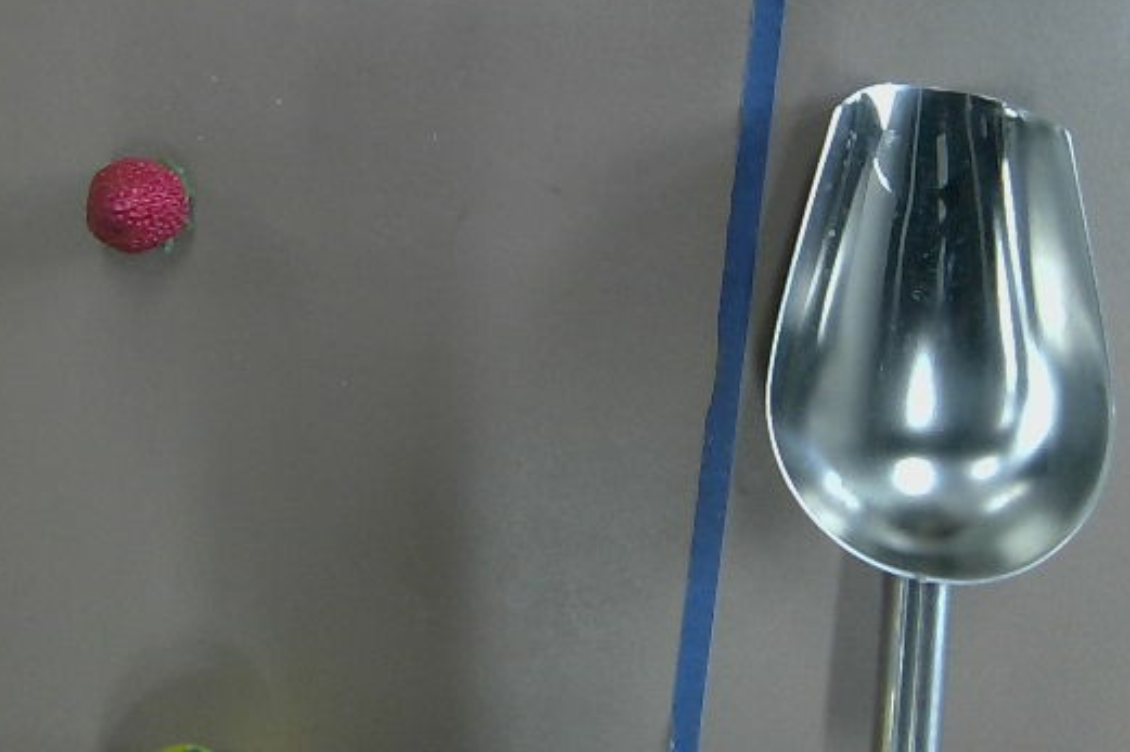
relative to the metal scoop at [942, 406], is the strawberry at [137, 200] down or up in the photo Up
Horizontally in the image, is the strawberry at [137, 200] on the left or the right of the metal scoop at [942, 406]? Left
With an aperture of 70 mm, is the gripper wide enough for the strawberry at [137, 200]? Yes
